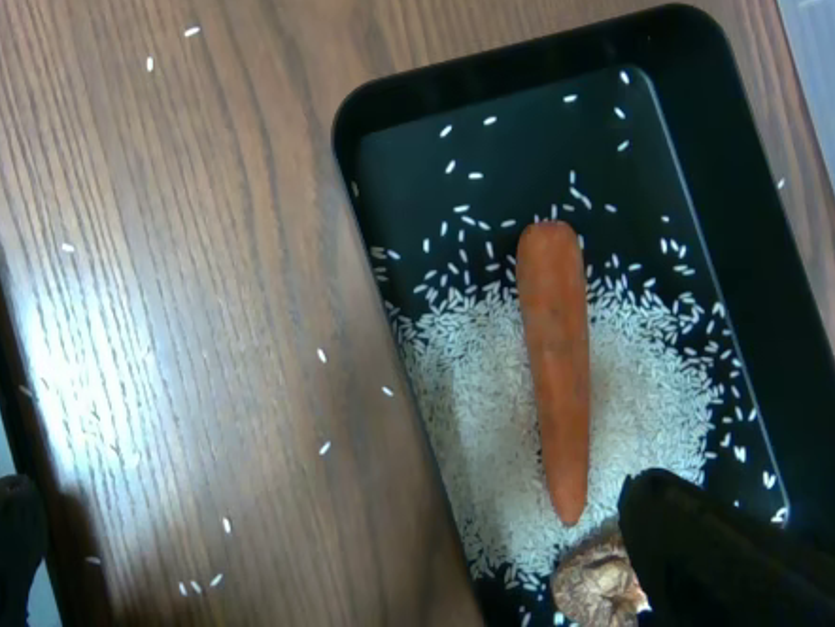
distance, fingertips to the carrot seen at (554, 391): 198 mm
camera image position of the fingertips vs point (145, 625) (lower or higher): higher
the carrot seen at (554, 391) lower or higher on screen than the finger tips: higher
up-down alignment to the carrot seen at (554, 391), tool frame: 86 mm down
